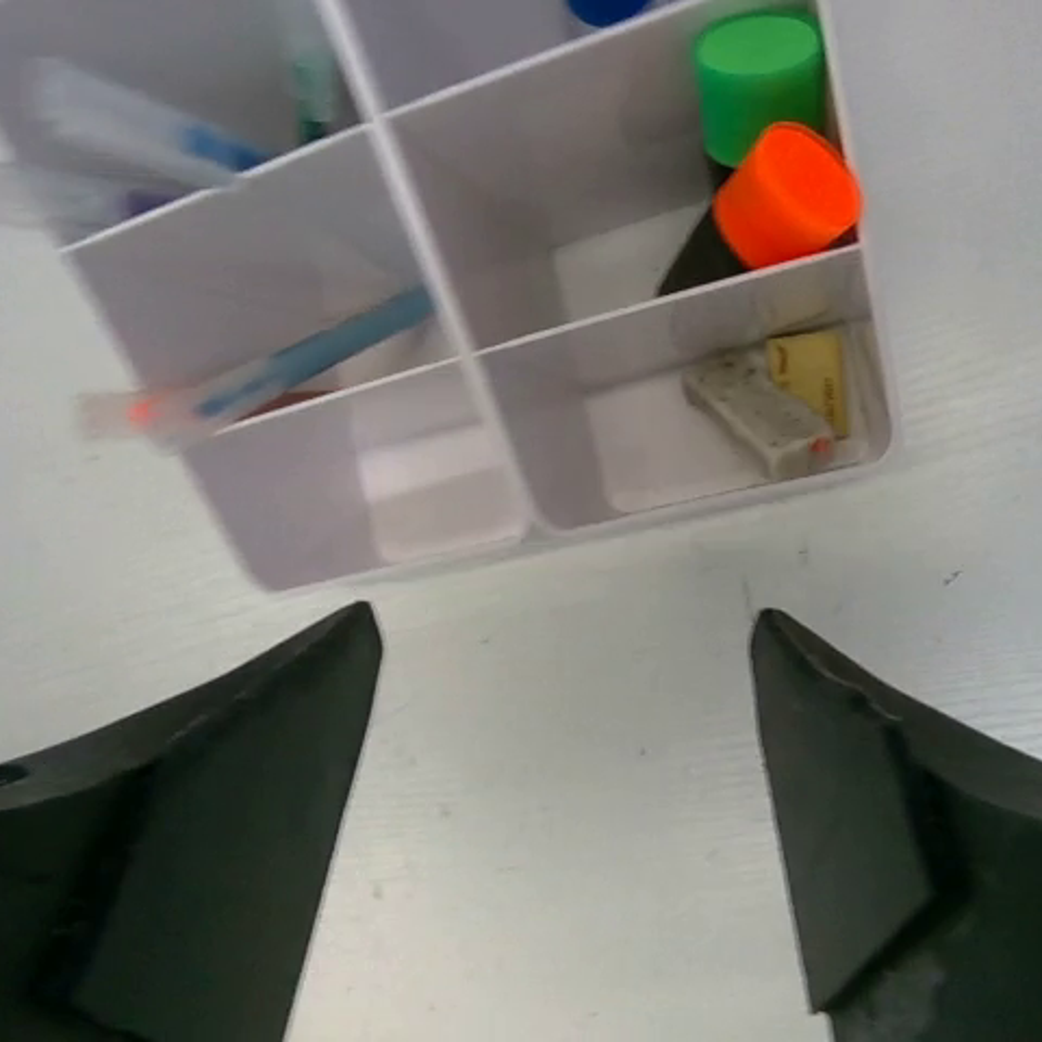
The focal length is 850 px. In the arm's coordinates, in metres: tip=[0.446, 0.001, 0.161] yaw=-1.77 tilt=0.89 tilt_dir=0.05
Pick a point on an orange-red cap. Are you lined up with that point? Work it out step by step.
Orange-red cap: at (789, 200)
Going straight down, the gripper lands at: (710, 569)
Offset right in the image ≈ 0.034 m
Offset up in the image ≈ 0.084 m
Image right, in the arm's axes = (cos(yaw), sin(yaw)) = (cos(-1.77), sin(-1.77)) = (-0.198, -0.980)
Image up, in the arm's axes = (-sin(yaw), cos(yaw)) = (0.980, -0.198)
Move = offset right · image right + offset up · image up = 0.034 · (-0.198, -0.980) + 0.084 · (0.980, -0.198) = (0.076, -0.050) m
Target = tip + move = (0.446, 0.001) + (0.076, -0.050) = (0.522, -0.049) m
Distance to move = √(0.076² + (-0.050)²) = 0.091 m
Lined up (within 0.02 m)? 0.091 ≥ 0.02, so no
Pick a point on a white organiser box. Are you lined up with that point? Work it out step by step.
White organiser box: at (519, 168)
Going straight down, the gripper lands at: (710, 569)
Offset right in the image ≈ -0.037 m
Offset up in the image ≈ 0.110 m
Image right, in the arm's axes = (cos(yaw), sin(yaw)) = (cos(-1.77), sin(-1.77)) = (-0.198, -0.980)
Image up, in the arm's axes = (-sin(yaw), cos(yaw)) = (0.980, -0.198)
Move = offset right · image right + offset up · image up = -0.037 · (-0.198, -0.980) + 0.110 · (0.980, -0.198) = (0.115, 0.014) m
Target = tip + move = (0.446, 0.001) + (0.115, 0.014) = (0.561, 0.015) m
Distance to move = √(0.115² + 0.014²) = 0.116 m
Lined up (within 0.02 m)? 0.116 ≥ 0.02, so no
